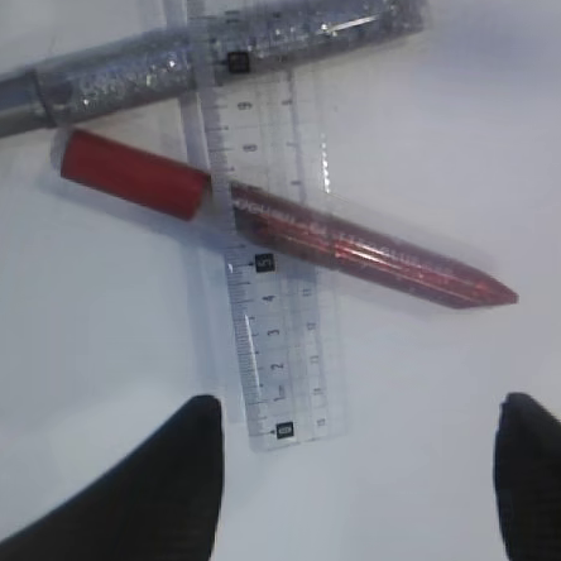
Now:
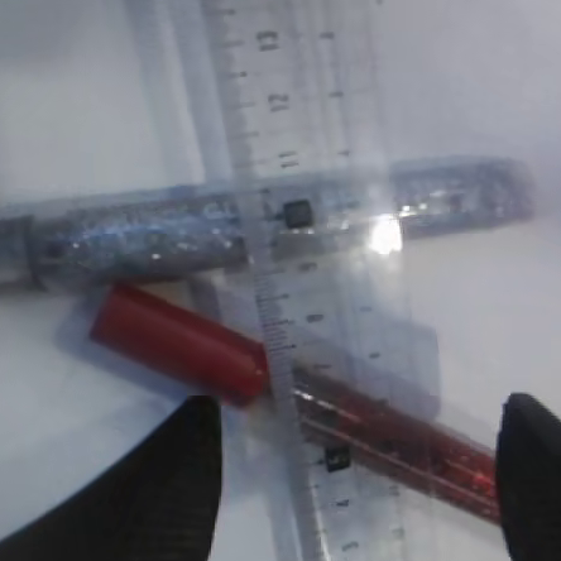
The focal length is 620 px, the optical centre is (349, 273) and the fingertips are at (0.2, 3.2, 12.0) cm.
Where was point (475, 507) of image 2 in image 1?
[382, 277]
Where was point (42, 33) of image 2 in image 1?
out of view
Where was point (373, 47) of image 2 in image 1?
out of view
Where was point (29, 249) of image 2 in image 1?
[39, 94]
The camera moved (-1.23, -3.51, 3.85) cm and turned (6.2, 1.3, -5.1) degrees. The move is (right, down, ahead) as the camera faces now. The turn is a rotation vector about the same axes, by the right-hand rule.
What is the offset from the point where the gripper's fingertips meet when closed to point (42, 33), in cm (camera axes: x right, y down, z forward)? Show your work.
Same point in image 1: out of view, so can't triangulate
Estimated depth ~ 11.1 cm
Right of the camera = (x - centre x) * depth / focal length = (42 - 349) * 11.1 / 620 = -5.5 cm
Down from the camera = (y - centre y) * depth / focal length = (33 - 273) * 11.1 / 620 = -4.3 cm
Offset = (right, down, depth) - fingertips = (-5.5, -4.3, 11.1) - (0.2, 3.2, 12.0) = (-5.7, -7.5, -0.9) cm
If I closed now, would that point be between the fingertips? no
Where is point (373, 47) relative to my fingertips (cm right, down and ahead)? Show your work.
Same point in image 1: out of view, so can't triangulate
Estimated depth ~ 12.5 cm
Right of the camera = (x - centre x) * depth / focal length = (373 - 349) * 12.5 / 620 = 0.5 cm
Down from the camera = (y - centre y) * depth / focal length = (47 - 273) * 12.5 / 620 = -4.6 cm
Offset = (right, down, depth) - fingertips = (0.5, -4.6, 12.5) - (0.2, 3.2, 12.0) = (0.3, -7.8, 0.5) cm
If I closed now, would that point be between the fingertips? no
